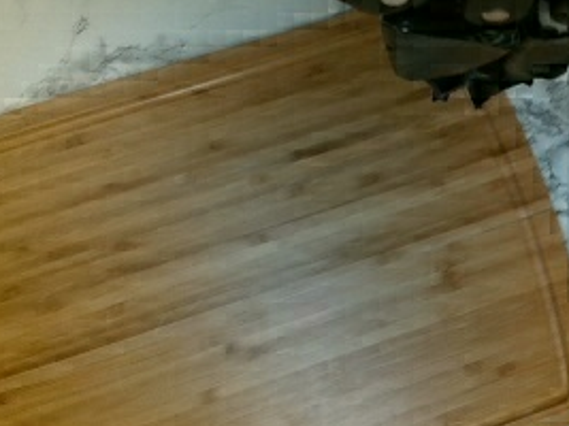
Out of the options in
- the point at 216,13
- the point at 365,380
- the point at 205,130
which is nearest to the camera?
the point at 365,380

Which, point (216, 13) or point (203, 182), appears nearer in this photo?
point (203, 182)

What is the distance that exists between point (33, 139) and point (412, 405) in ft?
0.953

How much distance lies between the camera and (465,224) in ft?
1.351

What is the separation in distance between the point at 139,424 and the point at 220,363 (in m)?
0.058

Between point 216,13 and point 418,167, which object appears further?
point 216,13

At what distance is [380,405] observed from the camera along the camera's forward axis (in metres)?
0.396

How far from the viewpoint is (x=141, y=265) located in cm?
41.6

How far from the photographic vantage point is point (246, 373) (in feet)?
1.320

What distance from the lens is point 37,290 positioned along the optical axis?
0.417m

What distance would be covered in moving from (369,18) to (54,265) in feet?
0.841

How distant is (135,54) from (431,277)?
0.821 feet

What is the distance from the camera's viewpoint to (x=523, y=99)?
44.3 cm

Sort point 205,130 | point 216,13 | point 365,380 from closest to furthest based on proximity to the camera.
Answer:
point 365,380 → point 205,130 → point 216,13

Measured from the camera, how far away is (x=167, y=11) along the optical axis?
18.35 inches

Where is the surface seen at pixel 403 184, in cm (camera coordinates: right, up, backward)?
(7.7, 1.9, -41.8)

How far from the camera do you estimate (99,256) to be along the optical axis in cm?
41.8

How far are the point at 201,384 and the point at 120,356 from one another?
0.051 meters

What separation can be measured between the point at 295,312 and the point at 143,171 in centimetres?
13.1

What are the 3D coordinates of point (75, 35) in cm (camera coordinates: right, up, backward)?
(-14.2, 12.2, -46.5)

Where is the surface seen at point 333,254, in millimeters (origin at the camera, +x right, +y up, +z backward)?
(31, -26, -412)

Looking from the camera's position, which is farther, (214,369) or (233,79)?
(233,79)

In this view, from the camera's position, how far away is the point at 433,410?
394 mm
